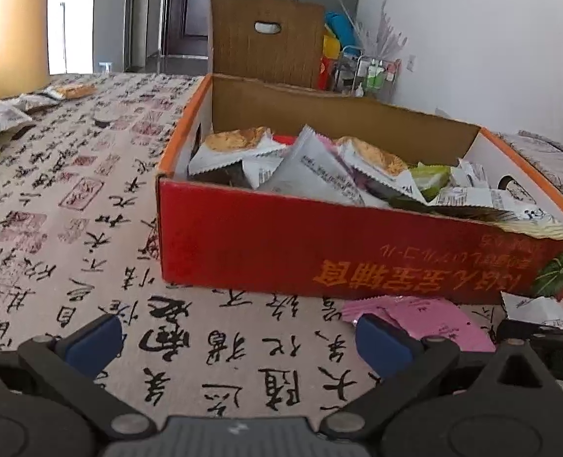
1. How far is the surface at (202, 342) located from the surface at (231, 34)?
1.048 m
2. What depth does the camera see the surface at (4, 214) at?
0.221 m
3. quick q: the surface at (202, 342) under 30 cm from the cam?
yes
